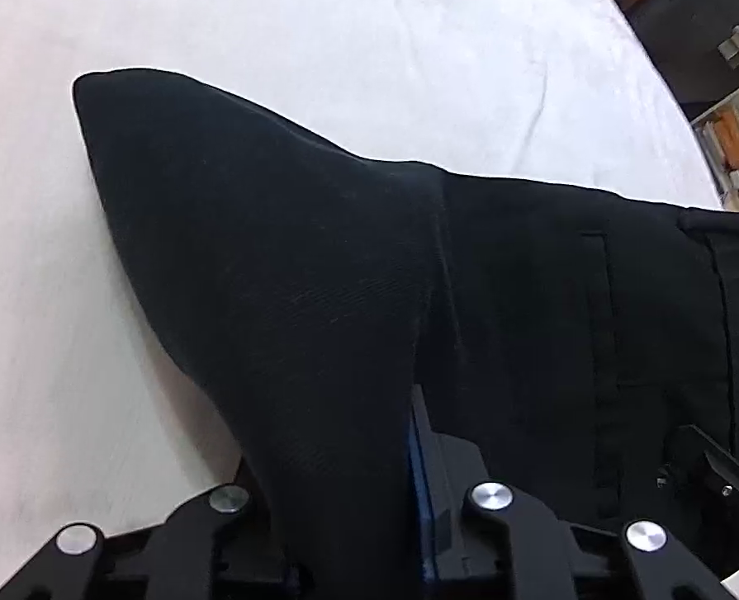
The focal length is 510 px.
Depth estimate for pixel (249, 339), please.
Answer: 0.105 metres
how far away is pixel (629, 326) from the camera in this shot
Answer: 0.196 metres
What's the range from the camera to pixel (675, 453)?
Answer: 0.192 metres
